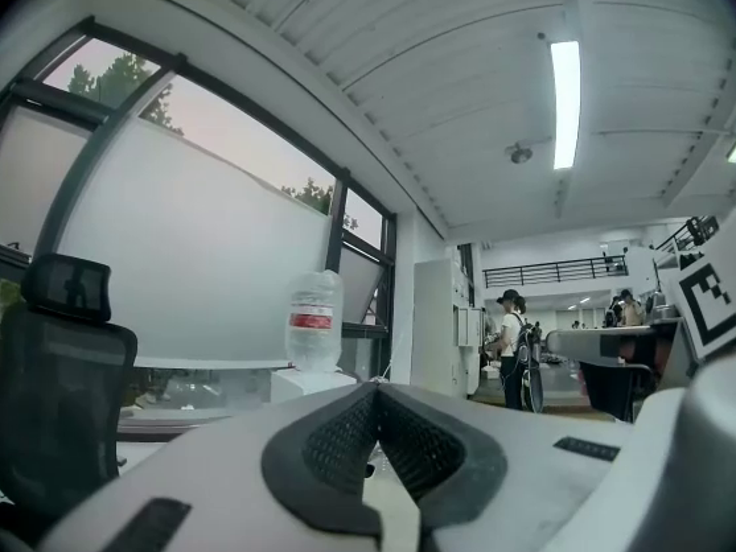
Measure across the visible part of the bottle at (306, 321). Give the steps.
Actual span: about 23.6 cm
Edge pixels: (287, 321), (340, 321)
Apparent span = 340 - 287 = 53 px
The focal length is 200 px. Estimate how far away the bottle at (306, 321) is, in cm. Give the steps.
Depth = focal length * actual span / apparent span = 200 * 23.6 / 53 = 89.1 cm
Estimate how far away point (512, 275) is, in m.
6.967
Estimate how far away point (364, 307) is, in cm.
212.2
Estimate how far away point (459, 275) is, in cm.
219.3
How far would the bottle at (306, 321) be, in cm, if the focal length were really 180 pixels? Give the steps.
Depth = focal length * actual span / apparent span = 180 * 23.6 / 53 = 80.2 cm
